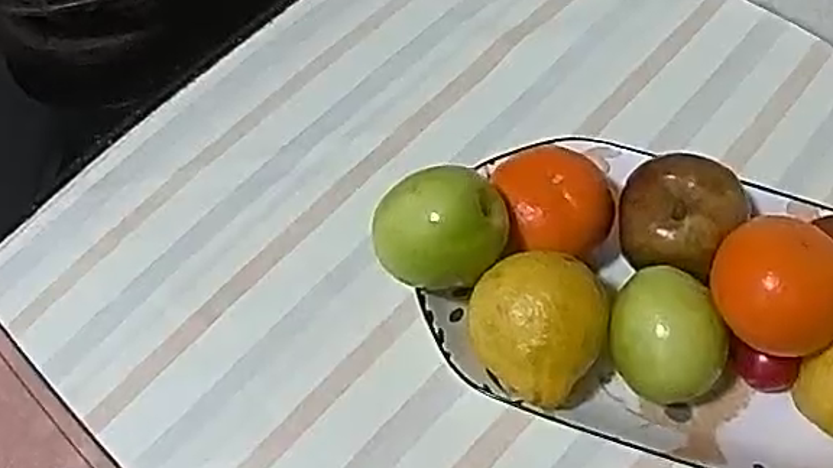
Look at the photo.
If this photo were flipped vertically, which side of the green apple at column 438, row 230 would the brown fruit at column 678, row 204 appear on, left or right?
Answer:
right
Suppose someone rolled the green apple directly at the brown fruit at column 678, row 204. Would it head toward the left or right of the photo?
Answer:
right
